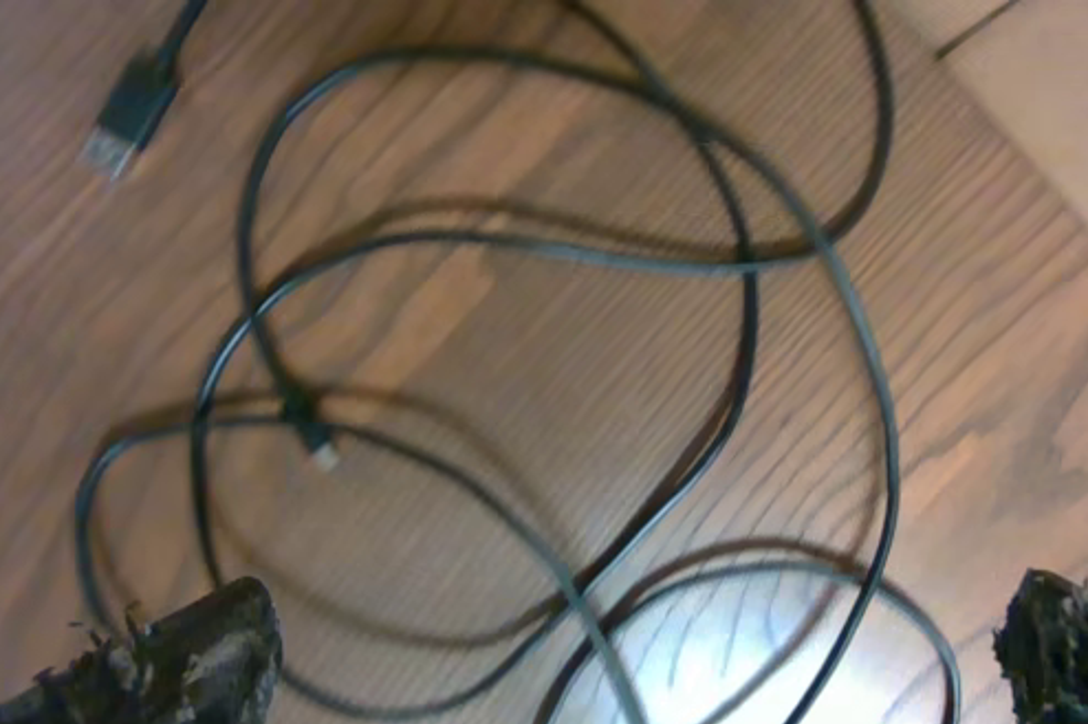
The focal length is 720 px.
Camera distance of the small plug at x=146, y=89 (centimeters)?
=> 24.3 centimeters
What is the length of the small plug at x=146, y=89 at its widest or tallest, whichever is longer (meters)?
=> 0.042 meters
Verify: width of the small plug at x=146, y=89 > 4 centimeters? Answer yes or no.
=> No
